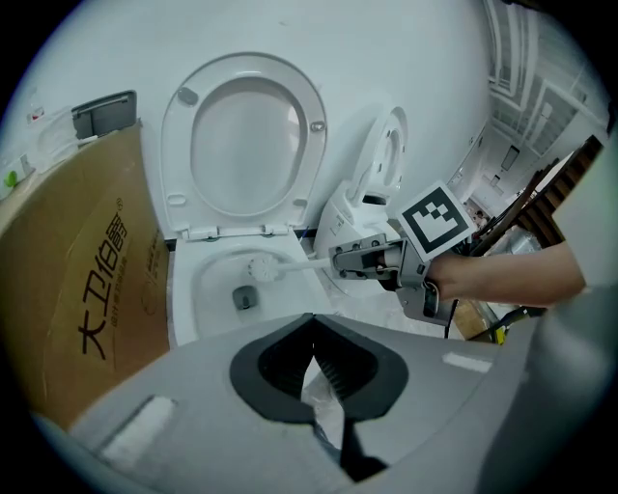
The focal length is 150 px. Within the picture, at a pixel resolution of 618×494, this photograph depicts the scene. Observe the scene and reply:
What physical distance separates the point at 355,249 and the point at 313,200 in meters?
0.698

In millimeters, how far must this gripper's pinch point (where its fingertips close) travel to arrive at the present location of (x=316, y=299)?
261

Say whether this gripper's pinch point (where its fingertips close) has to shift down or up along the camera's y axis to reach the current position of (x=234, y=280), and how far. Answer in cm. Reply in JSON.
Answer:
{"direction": "down", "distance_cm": 6.0}

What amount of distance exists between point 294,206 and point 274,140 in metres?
0.178

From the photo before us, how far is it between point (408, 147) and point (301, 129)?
1.055m

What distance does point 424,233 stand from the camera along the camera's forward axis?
0.418ft

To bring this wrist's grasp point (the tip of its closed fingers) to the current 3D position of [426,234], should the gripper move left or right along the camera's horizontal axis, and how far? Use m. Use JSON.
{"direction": "right", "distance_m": 0.110}

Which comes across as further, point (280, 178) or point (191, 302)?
point (280, 178)

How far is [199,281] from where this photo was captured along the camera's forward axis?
31.2cm

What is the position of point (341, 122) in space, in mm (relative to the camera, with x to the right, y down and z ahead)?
(140, -574, 551)

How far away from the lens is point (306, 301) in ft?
1.255

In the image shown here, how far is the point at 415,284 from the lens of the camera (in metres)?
0.139

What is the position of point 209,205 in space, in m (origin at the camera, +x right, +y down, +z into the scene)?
(-0.228, -0.088, 0.281)

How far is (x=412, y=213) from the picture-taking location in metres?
0.136

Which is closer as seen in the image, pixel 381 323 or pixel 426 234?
pixel 426 234

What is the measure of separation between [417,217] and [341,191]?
661 millimetres

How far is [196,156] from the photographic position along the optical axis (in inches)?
8.29

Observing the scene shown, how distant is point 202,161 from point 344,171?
0.743 metres

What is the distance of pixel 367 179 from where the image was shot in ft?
1.935

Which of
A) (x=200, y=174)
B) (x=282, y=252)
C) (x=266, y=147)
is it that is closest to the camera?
(x=200, y=174)

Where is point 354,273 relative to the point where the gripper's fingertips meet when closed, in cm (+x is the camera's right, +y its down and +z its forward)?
(6.1, -0.8, 11.4)

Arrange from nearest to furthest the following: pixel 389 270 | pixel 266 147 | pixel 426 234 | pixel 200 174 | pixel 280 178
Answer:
1. pixel 426 234
2. pixel 389 270
3. pixel 200 174
4. pixel 266 147
5. pixel 280 178

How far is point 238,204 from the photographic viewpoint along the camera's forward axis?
1.072 ft

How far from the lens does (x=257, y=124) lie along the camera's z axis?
0.759 feet

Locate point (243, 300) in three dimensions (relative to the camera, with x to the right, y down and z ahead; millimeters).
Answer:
(-250, 207, 495)

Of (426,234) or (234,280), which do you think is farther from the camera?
(234,280)

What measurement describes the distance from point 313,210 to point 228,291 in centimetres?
69.1
